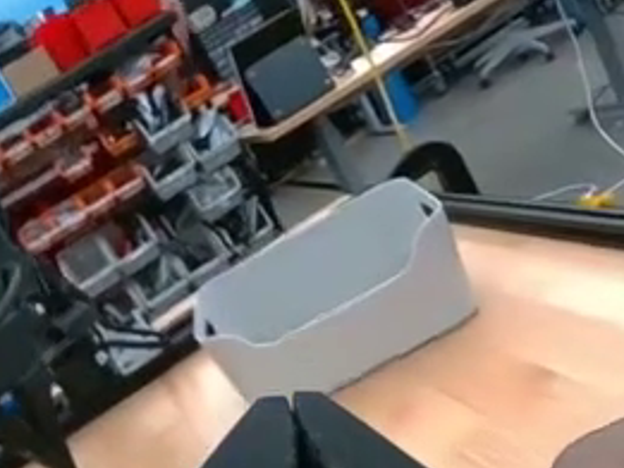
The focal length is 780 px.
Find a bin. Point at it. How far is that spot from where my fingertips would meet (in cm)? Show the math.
Where the fingertips would meet: at (287, 423), depth ≈ 10.9 cm
Bin: at (285, 302), depth ≈ 65.2 cm
Forward = object depth − fingertip depth = 65.2 − 10.9 = 54.3 cm
Right of the fingertips ≈ 5.1 cm
Down from the fingertips ≈ -1.0 cm
Distance = √(forward² + right² + down²) = √(54.3² + 5.1² + (-1.0)²) = 54.5 cm
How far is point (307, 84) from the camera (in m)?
2.33
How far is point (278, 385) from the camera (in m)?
0.54
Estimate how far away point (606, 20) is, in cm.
286.0
